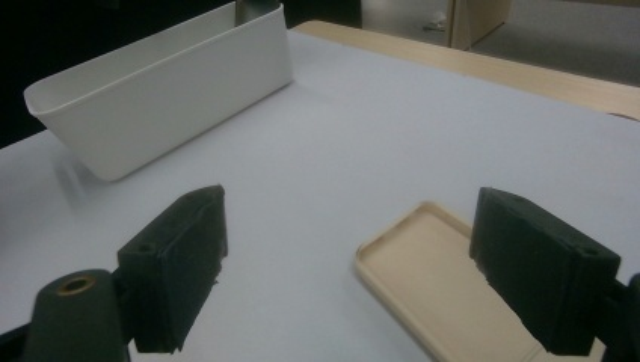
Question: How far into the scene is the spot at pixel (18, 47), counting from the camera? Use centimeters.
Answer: 59.6 centimetres

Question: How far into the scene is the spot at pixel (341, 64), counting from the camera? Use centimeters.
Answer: 45.7 centimetres

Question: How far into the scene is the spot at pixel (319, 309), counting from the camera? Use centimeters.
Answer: 21.4 centimetres

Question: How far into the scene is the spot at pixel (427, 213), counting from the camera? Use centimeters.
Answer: 25.3 centimetres

